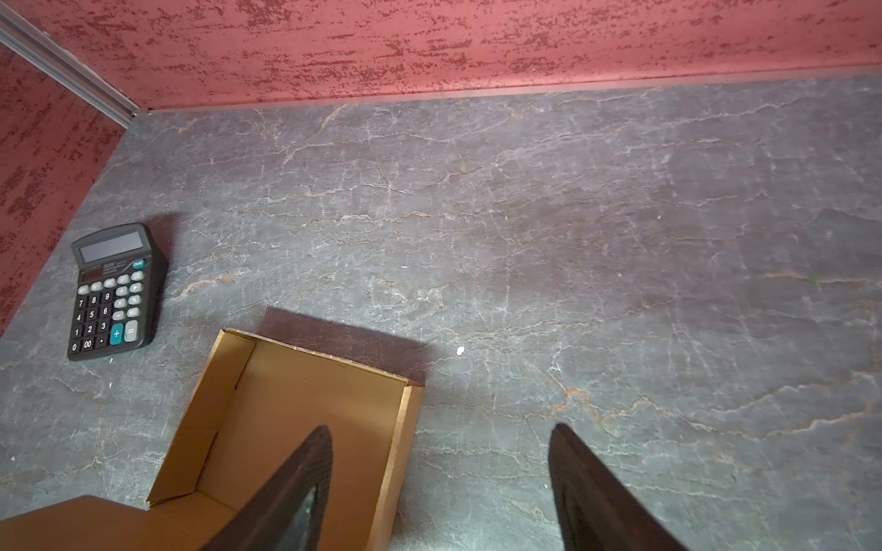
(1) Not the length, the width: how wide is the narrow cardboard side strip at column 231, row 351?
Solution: Approximately 1.4 inches
